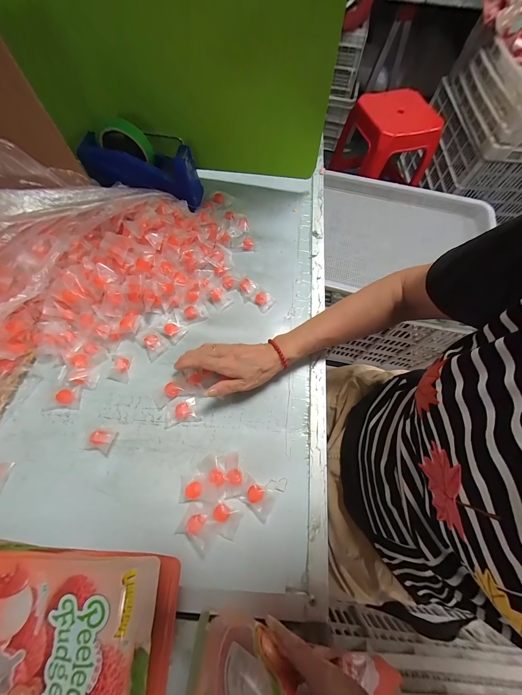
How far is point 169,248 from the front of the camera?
1.384 ft

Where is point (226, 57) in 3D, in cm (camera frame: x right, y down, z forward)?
(-4.4, -37.1, 31.2)

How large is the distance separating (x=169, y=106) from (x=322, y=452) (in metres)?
0.668

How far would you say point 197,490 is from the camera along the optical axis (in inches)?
12.68

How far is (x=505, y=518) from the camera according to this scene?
177mm

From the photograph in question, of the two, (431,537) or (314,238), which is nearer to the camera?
(431,537)

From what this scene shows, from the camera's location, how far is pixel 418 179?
1.431m

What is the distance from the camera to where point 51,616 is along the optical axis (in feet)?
0.839

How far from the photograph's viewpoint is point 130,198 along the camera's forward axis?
0.424 metres

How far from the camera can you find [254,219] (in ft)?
1.687

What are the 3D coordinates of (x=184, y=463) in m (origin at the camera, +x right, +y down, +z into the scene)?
(-0.108, 0.163, 0.343)

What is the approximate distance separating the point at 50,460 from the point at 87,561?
0.143 meters

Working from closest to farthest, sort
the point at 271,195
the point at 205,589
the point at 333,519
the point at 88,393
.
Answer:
the point at 205,589, the point at 88,393, the point at 333,519, the point at 271,195

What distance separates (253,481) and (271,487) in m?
0.026

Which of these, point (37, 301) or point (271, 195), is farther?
point (271, 195)

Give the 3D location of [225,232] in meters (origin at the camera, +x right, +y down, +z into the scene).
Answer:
(-0.068, -0.220, 0.467)

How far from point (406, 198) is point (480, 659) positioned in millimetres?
1252

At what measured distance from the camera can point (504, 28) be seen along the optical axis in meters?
1.103

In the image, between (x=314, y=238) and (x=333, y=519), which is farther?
(x=314, y=238)

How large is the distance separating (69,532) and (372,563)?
43.1cm

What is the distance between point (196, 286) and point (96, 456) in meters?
0.297

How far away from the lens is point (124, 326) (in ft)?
1.318

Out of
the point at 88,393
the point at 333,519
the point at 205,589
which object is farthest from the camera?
the point at 333,519
